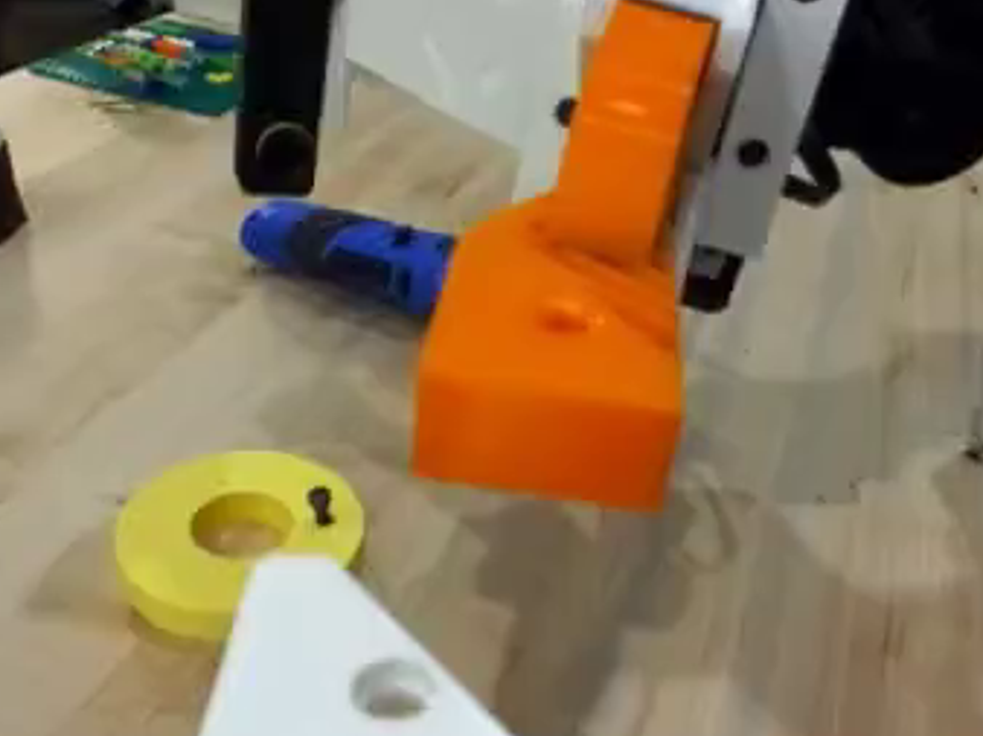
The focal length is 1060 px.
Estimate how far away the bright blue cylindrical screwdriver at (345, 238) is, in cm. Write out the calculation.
Physical span ≈ 4.0 cm
Edge pixels: (330, 284), (355, 212)
Apparent span = sqrt((355 - 330)^2 + (284 - 212)^2) = 76 px
Distance from the camera = focal length * physical span / apparent span = 1060 * 4.0 / 76 = 55.8 cm
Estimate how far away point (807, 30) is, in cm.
25.1
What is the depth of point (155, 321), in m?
0.528
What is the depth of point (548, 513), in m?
0.438
